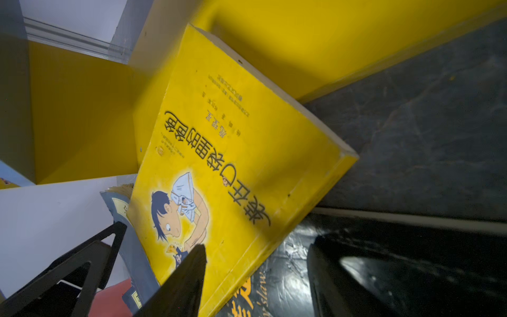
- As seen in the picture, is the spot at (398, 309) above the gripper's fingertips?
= no
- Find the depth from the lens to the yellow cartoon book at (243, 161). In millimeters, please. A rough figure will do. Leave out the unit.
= 99
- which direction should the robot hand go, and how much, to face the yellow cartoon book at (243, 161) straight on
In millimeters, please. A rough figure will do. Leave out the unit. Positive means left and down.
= [5, -40]
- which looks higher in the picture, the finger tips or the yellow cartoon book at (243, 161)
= the yellow cartoon book at (243, 161)
